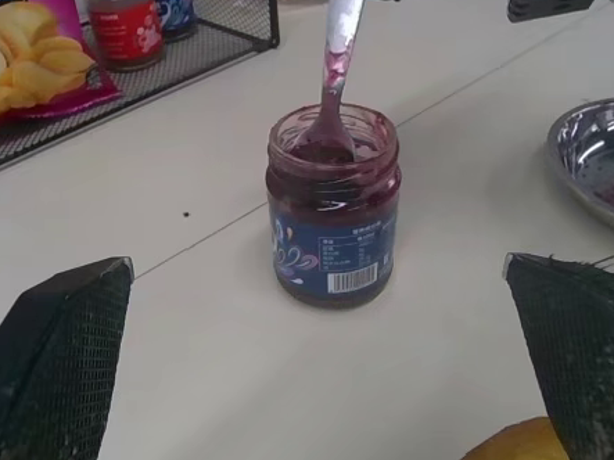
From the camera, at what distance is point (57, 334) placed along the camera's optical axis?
6.8cm

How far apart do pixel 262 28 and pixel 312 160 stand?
1.142 feet

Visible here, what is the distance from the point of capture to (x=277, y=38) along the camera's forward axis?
48.8 centimetres

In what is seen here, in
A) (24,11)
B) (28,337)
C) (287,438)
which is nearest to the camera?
(28,337)

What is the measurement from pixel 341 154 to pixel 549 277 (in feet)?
0.471

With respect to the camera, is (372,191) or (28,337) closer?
(28,337)

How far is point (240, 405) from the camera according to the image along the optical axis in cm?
22.4

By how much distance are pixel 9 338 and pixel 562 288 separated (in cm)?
7.6

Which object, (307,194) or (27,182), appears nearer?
(307,194)

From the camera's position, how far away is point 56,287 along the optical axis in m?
0.075

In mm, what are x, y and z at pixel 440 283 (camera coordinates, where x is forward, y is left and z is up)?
(273, -65, -26)

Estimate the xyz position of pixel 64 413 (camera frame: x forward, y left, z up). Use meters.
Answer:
(0.069, 0.031, -0.023)

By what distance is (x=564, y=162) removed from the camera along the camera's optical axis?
31.7 centimetres

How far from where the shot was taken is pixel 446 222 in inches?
12.06

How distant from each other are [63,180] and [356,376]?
233 mm

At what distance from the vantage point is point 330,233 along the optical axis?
0.231 m

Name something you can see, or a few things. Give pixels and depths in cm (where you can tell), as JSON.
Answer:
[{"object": "spoon", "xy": [336, 51], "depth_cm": 22.5}, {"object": "small clear glass jar", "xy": [333, 208]}]

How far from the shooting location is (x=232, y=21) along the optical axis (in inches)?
21.25
